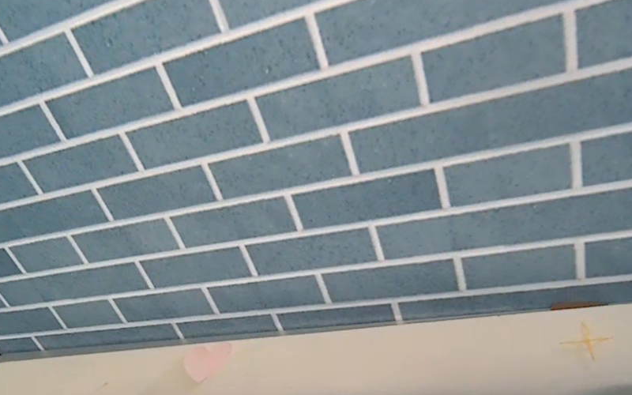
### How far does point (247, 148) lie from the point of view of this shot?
17.4 inches

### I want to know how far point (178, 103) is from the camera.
17.1 inches

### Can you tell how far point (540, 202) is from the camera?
16.3 inches

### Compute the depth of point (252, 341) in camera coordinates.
20.3 inches

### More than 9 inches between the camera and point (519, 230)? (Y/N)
Y

